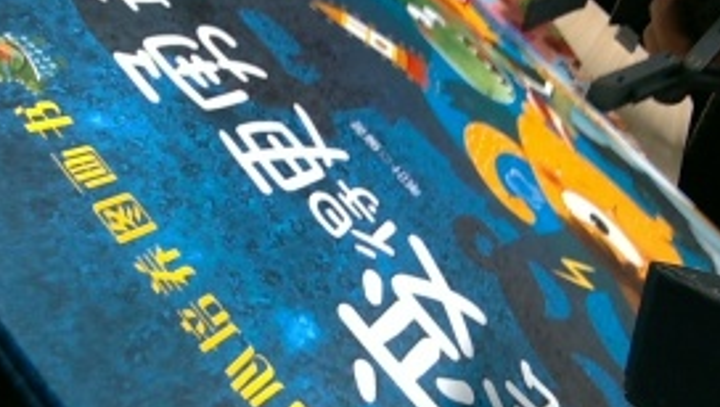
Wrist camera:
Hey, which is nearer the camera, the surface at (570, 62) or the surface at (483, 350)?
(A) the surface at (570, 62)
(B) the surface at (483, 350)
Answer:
B
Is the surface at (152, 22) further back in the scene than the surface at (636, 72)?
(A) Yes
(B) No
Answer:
B
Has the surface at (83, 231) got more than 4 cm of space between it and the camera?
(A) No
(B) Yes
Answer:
B
